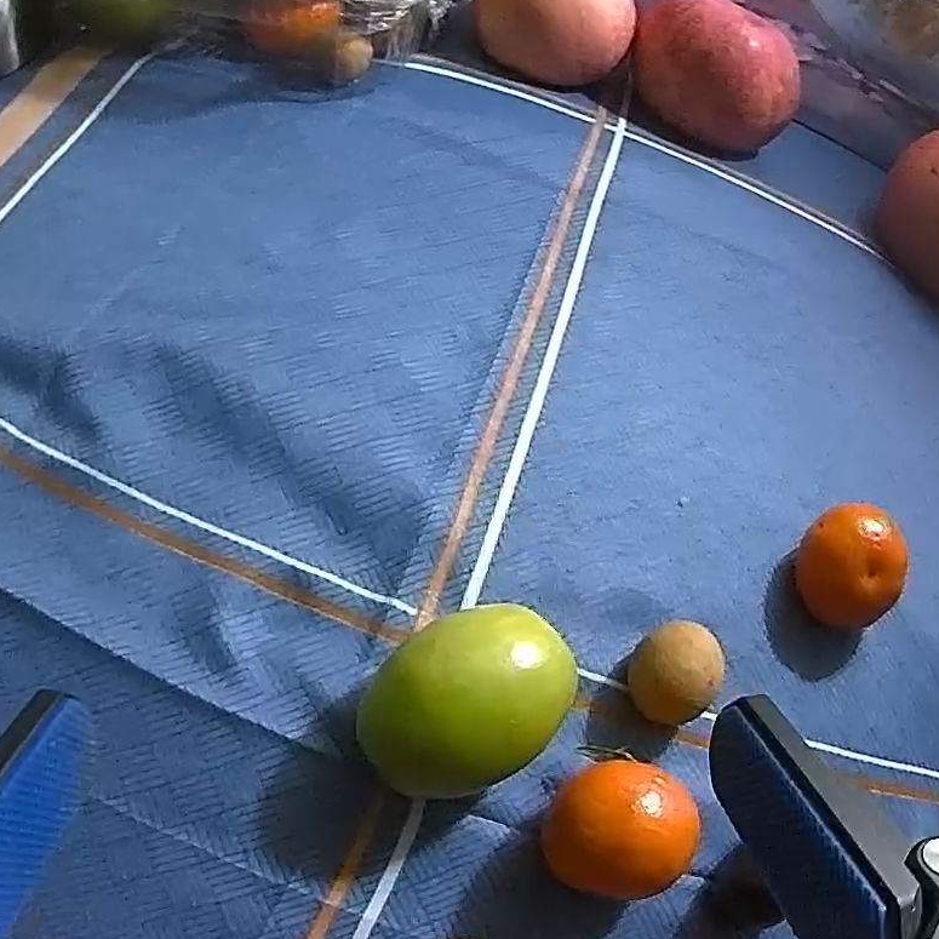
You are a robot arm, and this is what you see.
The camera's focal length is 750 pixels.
(1) Would the centre of the photo get closer to the cloth @ (137,387) if the cloth @ (137,387) were nudged slightly rightward?
Solution: Yes
(2) To drop the cloth @ (137,387) out of the shot soonest, which way should the camera pan, left or right?
Solution: Right
